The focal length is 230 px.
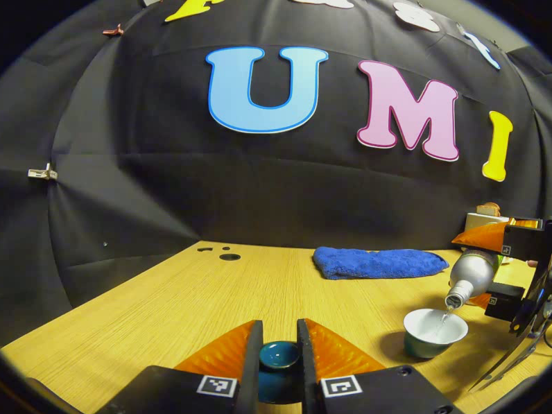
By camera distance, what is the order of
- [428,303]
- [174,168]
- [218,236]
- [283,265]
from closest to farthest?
[428,303], [283,265], [174,168], [218,236]

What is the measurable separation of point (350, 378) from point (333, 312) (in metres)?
0.261

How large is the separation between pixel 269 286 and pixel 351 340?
0.199 meters

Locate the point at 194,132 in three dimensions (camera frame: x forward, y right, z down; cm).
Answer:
(56.3, -22.6, -24.1)

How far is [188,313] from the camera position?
25.4cm

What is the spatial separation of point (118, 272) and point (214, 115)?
1.881 ft

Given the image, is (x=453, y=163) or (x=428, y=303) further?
(x=453, y=163)

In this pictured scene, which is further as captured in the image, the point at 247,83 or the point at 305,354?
the point at 247,83

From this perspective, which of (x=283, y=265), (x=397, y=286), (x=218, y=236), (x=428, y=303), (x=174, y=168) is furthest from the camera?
(x=218, y=236)

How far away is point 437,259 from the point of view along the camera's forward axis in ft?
1.489

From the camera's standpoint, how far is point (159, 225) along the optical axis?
0.622 meters

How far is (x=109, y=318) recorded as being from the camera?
0.638 feet

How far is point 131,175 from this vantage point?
0.576 meters

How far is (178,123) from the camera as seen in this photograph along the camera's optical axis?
1.809ft

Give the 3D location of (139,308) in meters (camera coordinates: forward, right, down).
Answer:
(0.239, -0.195, 0.158)

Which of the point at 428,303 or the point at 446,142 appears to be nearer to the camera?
the point at 428,303

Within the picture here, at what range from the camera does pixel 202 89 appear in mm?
527

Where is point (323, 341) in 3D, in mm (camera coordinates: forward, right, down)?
(100, 26, 84)

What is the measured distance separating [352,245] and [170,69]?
0.845m

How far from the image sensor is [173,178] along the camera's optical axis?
1.971 feet

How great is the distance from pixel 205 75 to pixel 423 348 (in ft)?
2.564

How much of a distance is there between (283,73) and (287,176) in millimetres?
341

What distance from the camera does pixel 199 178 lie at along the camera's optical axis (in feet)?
1.985
